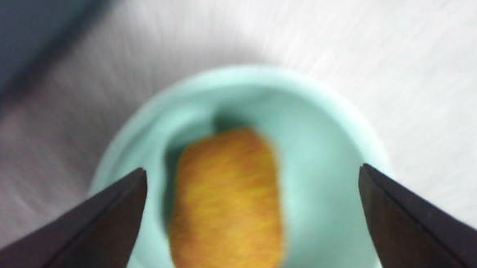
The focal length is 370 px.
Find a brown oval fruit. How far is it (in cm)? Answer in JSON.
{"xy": [229, 205], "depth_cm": 15.2}
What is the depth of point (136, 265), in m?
0.174
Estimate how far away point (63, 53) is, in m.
0.191
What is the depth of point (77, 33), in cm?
19.3
